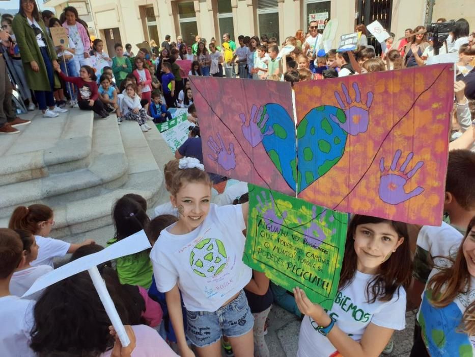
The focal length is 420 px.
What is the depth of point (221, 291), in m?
1.839
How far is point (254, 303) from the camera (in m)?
2.186
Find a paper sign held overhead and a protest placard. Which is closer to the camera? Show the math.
Paper sign held overhead: pixel (335, 139), depth ≈ 130.6 cm
Protest placard: pixel (296, 244), depth ≈ 151.4 cm
Depths: 130.6 < 151.4
Answer: paper sign held overhead
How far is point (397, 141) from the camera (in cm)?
118.8
